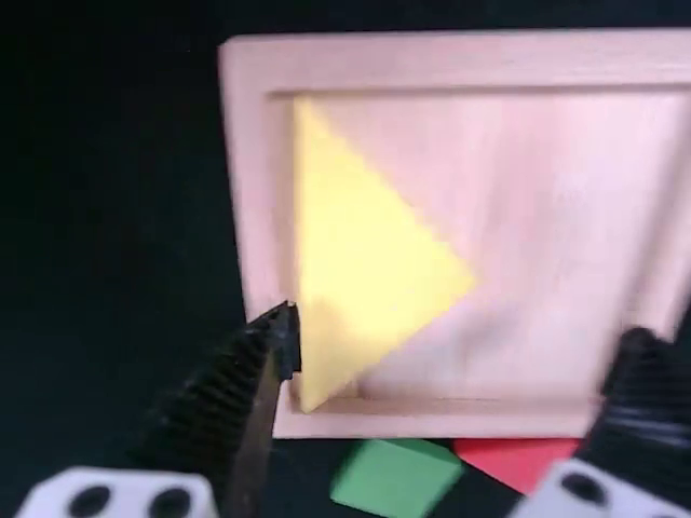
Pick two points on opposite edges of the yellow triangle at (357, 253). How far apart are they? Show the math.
Physical span ≈ 4.5 cm
Edges: (294, 255), (453, 250)
Span in pixels = √((453 − 294)² + (255 − 250)²) = 159 px
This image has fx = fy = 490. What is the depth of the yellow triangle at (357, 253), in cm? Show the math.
Distance from the camera = focal length × physical span / span in pixels = 490 × 4.5 / 159 = 13.9 cm
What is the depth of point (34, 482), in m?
0.189
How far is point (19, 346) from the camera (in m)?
0.159
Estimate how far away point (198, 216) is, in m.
0.139
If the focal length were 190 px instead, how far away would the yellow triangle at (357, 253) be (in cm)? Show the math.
Distance from the camera = focal length × physical span / span in pixels = 190 × 4.5 / 159 = 5.4 cm
